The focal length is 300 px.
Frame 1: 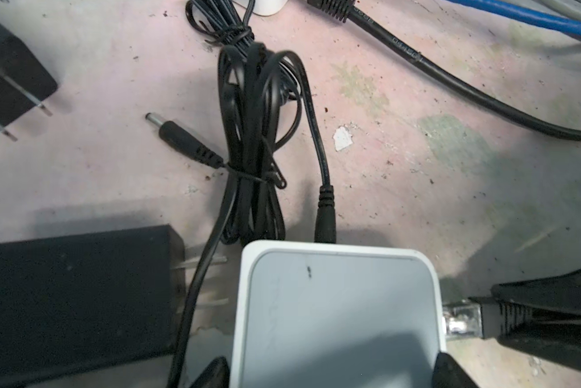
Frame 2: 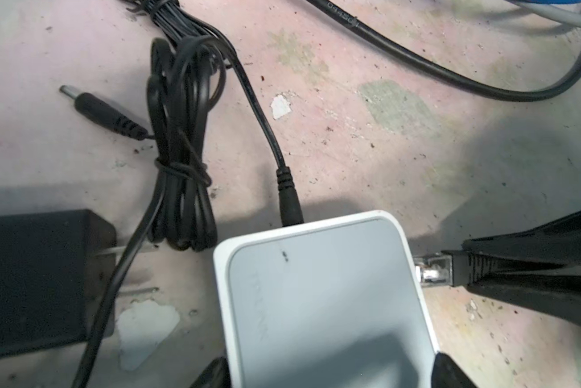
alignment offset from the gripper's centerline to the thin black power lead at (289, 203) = 1.4 cm left and 3.2 cm up
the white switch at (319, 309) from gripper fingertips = 1.7 cm
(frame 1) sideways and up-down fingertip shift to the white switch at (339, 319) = 0.4 cm right and 1.1 cm up
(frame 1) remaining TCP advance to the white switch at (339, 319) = 0.8 cm
